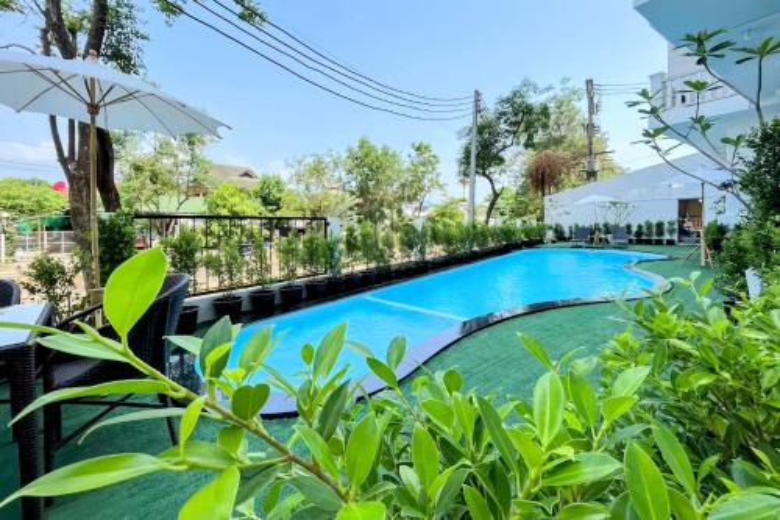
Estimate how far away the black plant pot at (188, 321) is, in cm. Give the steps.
Opposite edges: (187, 305), (187, 334)
Real size: about 33.9 cm
Size in the image = 334 - 305 = 29 px
Focal length: about 420 px
Depth = focal length * real size / size in the image = 420 * 33.9 / 29 = 491.0 cm
